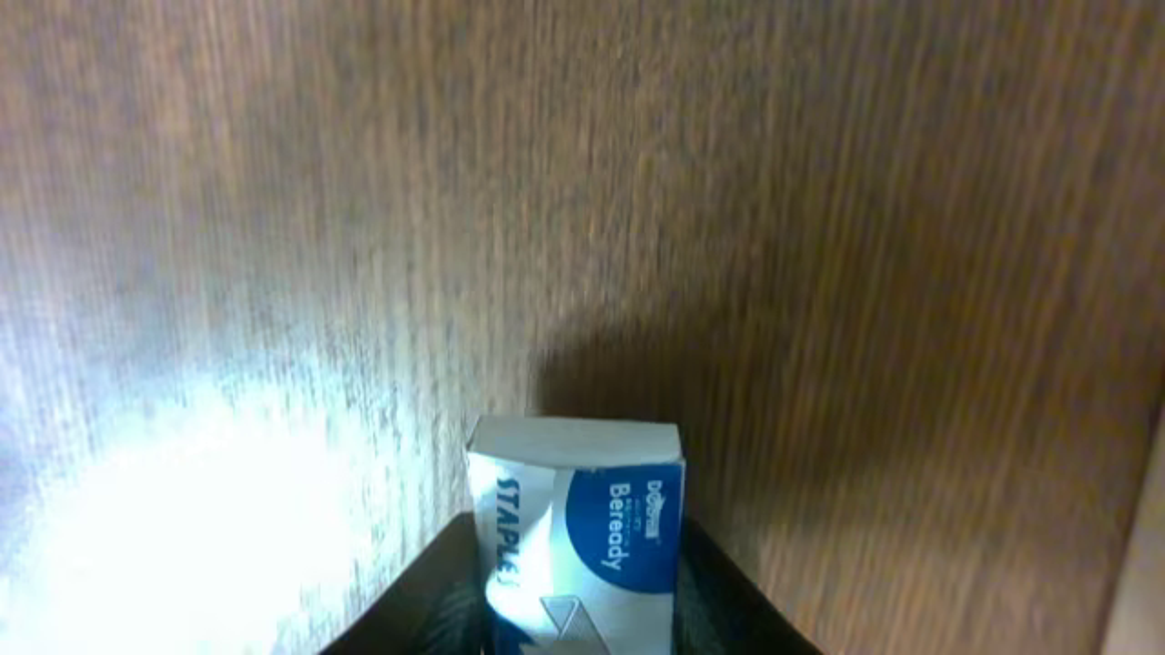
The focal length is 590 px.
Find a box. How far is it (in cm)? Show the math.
Position in the image: (576, 481)
Edge pixels: (478, 534), (678, 537)
Span in pixels = sqrt((678 - 478)^2 + (537 - 534)^2) = 200 px
Real span: about 2.7 cm
Distance from the camera = focal length * real span / span in pixels = 590 * 2.7 / 200 = 8.0 cm
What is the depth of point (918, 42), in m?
0.08
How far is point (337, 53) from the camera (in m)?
0.09
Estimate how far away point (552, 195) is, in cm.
9.3
